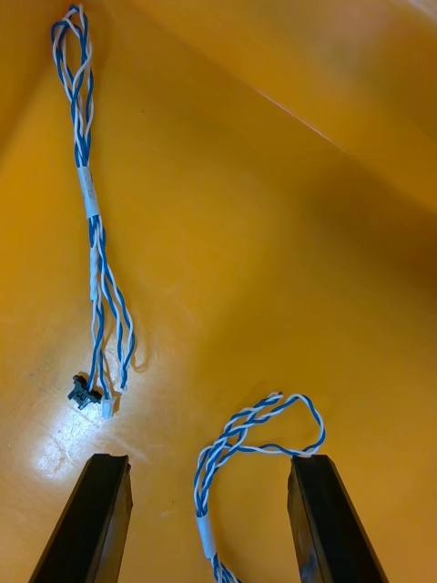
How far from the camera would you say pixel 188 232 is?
14.0 centimetres

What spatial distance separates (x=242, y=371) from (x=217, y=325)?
0.021m

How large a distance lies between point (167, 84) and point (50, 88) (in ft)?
0.155

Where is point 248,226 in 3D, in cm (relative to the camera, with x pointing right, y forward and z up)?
(1.5, 13.8, 2.5)

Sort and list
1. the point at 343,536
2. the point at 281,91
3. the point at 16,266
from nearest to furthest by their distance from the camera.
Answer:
the point at 343,536 → the point at 281,91 → the point at 16,266

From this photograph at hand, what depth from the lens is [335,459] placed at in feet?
0.476

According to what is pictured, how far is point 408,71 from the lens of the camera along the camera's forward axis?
11.9 centimetres

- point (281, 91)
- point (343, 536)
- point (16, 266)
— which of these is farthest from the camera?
point (16, 266)

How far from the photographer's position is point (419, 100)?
0.398 ft

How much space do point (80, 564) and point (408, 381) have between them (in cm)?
12.4

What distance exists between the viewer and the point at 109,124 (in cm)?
13.9

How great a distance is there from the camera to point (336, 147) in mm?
131

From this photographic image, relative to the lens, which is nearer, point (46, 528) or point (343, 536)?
point (343, 536)

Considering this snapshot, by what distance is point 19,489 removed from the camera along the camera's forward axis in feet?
0.538

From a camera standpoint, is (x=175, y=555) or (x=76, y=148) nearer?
(x=76, y=148)

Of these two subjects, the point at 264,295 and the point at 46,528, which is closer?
the point at 264,295

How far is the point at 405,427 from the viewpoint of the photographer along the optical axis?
14.0 centimetres

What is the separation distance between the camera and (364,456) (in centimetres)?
14.4

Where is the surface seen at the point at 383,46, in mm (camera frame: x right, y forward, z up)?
(58, 119, 82)

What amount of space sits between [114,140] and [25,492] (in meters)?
0.161

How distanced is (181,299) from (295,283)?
4.5 centimetres

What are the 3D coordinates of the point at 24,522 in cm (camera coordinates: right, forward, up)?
(-8.7, 16.6, -10.8)

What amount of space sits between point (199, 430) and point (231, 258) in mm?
73
